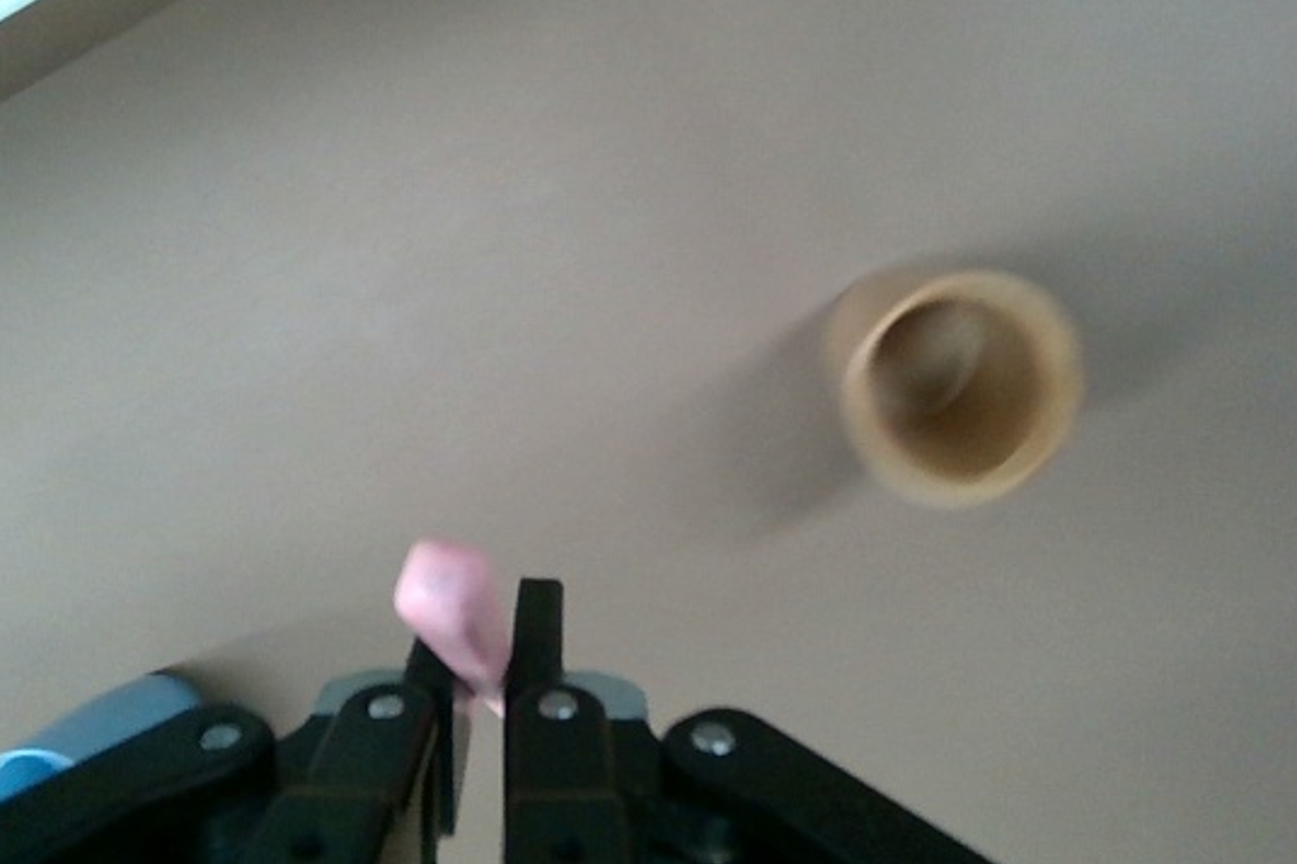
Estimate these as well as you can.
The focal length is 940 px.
If the hand sits mid-frame, which side of it, left or right, has more room to spare because of the tan cup near (957,371)? Answer: left
If you rotated this photo by 180 degrees, would the tan cup near (957,371) be the higher of the two, compared with the blue cup near (129,710)? Answer: no
If you rotated this photo by 180 degrees, would the tan cup near (957,371) be the lower of the two, compared with the blue cup near (129,710)? Answer: yes
Would cropping away the right half of this picture keep the tan cup near (957,371) in view? Answer: no
